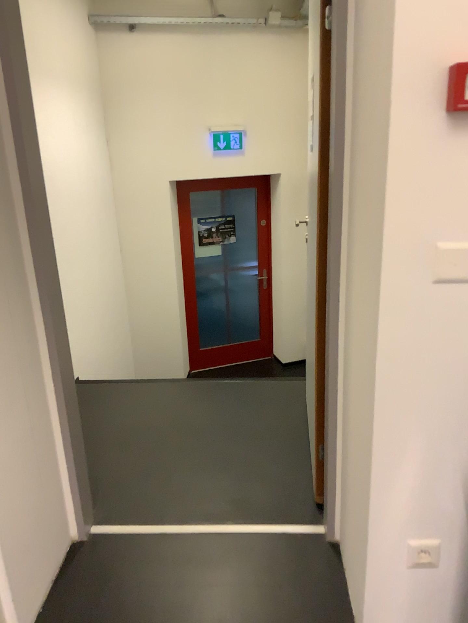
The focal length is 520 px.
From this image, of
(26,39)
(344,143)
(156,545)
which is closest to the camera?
(344,143)

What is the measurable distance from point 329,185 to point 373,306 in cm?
62

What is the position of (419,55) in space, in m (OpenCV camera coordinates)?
(0.36, -0.49, 1.01)

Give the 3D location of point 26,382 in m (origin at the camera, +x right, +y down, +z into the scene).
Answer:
(-0.64, 0.24, 1.59)

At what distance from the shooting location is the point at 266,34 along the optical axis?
15.4 ft

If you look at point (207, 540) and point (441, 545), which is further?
point (207, 540)

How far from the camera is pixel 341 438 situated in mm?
1687

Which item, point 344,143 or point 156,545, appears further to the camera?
point 156,545

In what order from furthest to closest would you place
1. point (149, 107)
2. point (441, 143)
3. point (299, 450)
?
point (149, 107) → point (299, 450) → point (441, 143)

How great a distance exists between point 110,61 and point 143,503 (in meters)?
3.67

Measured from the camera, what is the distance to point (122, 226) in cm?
474

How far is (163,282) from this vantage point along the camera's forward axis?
4.93 m

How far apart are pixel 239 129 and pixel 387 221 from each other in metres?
4.06

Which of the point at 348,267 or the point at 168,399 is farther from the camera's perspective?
the point at 168,399

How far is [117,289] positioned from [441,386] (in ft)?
12.2

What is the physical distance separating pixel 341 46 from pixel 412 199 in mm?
641

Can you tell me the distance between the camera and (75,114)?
367 cm

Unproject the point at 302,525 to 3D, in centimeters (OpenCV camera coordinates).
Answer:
(26, 84, 196)

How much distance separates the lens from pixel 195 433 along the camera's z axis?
8.63 ft

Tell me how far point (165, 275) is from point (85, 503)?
314 centimetres

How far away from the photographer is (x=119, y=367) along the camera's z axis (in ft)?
14.6

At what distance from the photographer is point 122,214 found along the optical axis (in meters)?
4.71

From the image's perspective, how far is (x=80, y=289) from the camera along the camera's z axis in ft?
12.5
